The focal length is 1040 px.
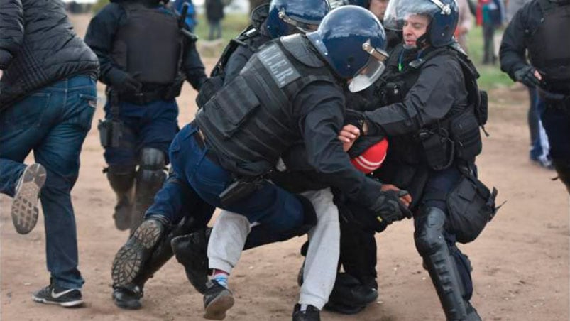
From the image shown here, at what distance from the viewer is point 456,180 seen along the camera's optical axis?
18.6ft

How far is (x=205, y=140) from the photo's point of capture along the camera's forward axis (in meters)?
5.36

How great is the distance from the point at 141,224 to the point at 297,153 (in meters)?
1.01

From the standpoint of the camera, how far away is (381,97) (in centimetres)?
572

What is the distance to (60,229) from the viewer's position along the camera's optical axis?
597 cm

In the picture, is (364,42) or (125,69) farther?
(125,69)

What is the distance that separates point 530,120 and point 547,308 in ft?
17.5

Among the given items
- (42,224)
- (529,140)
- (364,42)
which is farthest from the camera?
(529,140)

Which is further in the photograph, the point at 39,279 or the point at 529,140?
the point at 529,140

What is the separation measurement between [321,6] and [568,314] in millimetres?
2254

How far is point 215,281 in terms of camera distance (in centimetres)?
536

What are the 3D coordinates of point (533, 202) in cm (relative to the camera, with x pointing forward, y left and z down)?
(917, -218, 37)

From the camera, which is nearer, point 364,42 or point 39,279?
point 364,42

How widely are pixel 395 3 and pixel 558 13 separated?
75.4 inches

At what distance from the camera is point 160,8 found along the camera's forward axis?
7.36m

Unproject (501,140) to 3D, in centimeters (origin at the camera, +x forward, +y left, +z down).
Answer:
(1272, -264, -25)

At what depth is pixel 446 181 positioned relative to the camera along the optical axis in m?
5.64

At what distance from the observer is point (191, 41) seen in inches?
291

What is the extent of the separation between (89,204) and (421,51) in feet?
14.2

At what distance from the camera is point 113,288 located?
619 cm

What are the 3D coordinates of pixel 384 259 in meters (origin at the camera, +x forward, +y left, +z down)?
(7.25, -0.69, 0.69)

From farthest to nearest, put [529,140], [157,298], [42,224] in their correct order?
[529,140] > [42,224] > [157,298]

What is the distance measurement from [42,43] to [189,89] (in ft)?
37.2
